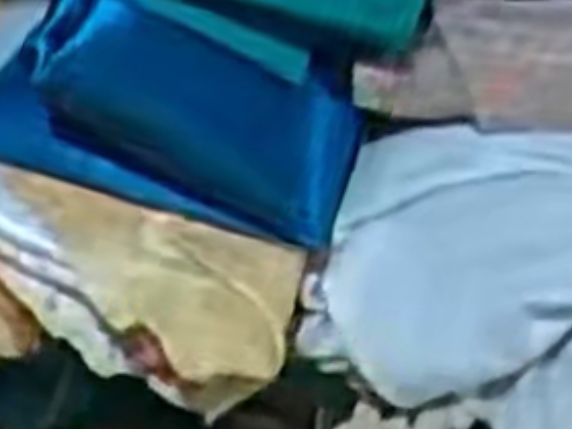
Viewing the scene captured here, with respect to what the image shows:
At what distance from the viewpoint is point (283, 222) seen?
676mm

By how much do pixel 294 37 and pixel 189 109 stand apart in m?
0.059

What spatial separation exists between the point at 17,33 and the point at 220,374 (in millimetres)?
201

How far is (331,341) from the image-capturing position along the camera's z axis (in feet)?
2.130

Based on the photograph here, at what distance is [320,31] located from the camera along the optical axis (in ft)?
2.056

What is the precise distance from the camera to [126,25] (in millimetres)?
623

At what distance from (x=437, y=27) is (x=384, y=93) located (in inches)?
1.46

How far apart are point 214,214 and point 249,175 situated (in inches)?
1.00

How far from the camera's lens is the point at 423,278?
24.73 inches

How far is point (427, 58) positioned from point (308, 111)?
0.189ft

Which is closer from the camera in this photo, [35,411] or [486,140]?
[486,140]

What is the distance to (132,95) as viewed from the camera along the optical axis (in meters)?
0.646

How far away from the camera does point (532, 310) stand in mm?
592

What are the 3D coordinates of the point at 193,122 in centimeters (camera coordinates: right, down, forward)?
(-4.0, -4.0, 65.5)

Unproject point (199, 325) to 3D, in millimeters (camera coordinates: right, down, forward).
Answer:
(-36, 46, 621)

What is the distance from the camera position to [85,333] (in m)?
0.656

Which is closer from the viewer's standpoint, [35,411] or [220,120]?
[220,120]

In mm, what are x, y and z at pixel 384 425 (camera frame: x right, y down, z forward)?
(42, 92, 654)

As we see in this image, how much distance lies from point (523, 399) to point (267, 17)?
18.8 cm

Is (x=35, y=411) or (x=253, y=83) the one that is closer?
(x=253, y=83)

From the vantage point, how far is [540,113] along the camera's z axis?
0.634m
